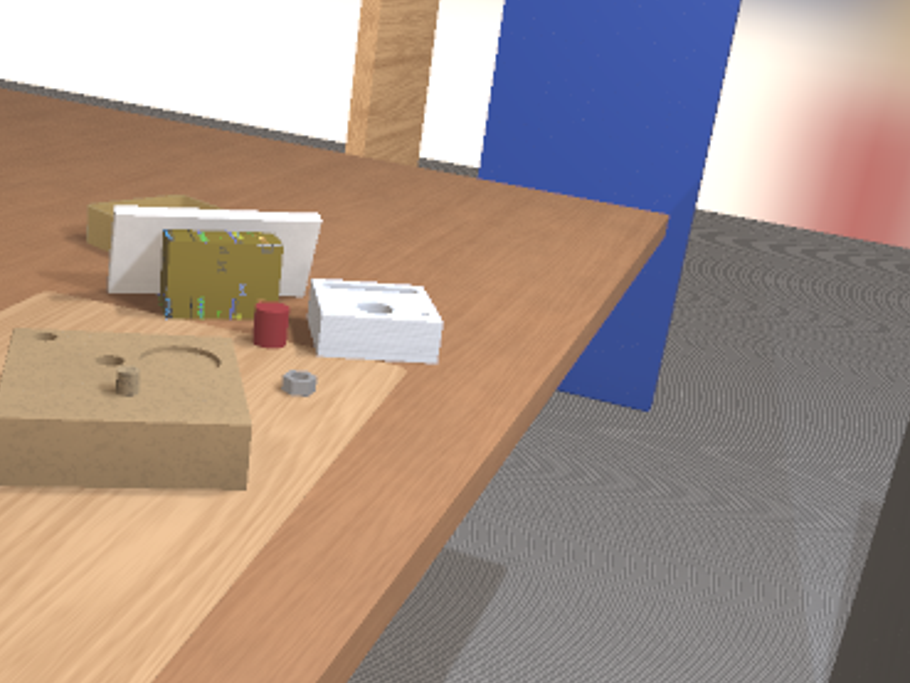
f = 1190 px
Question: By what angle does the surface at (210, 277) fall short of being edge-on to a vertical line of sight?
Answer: 0 deg

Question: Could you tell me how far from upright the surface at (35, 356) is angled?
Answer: 90 deg

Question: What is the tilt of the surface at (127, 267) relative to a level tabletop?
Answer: 68 deg

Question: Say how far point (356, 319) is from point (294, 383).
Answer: 4 inches

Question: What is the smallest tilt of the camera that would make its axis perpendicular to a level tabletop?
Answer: 71 deg

